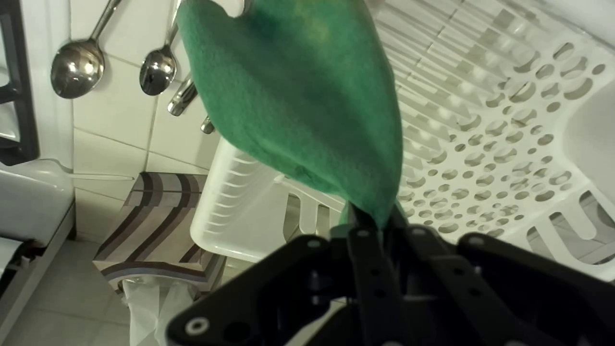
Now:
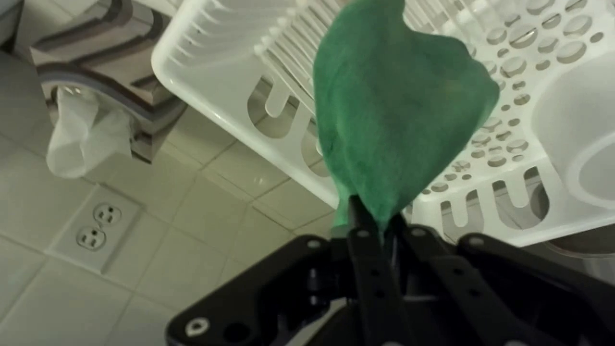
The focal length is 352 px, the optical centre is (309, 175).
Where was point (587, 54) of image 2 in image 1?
[594, 85]
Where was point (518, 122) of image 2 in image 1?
[551, 158]
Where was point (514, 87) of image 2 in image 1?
[532, 132]
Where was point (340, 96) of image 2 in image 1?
hidden
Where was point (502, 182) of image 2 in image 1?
[560, 214]
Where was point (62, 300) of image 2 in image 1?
out of view
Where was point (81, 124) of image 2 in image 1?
[150, 315]
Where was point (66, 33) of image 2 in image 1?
[116, 234]
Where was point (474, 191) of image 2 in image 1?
[533, 228]
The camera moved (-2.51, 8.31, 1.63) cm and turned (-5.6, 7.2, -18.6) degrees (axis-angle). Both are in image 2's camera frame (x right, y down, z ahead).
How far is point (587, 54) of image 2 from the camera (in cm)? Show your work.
In image 1: (594, 85)
Lens distortion: small
With the camera's turn undone = (594, 85) rotated by (5.6, -7.2, 18.6) degrees = (549, 141)
Disparity in y = 141 - 54 = 87 px
Pixels from centre = 141 - 175 = -34 px
Depth = (focal length * move down - pixels from centre * move ahead) / disparity = (352 * 8.31 - (-34) * 1.63) / 87 = (2925.12 - (-55.42)) / 87 = 2980.54 / 87 = 34.3 cm
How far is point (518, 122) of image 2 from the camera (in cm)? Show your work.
In image 1: (551, 158)
Lens distortion: small
With the camera's turn undone = (551, 158) rotated by (5.6, -7.2, 18.6) degrees = (490, 192)
Disparity in y = 192 - 122 = 70 px
Pixels from centre = 192 - 175 = 17 px
Depth = (focal length * move down - pixels from centre * move ahead) / disparity = (352 * 8.31 - 17 * 1.63) / 70 = (2925.12 - 27.71) / 70 = 2897.41 / 70 = 41.4 cm
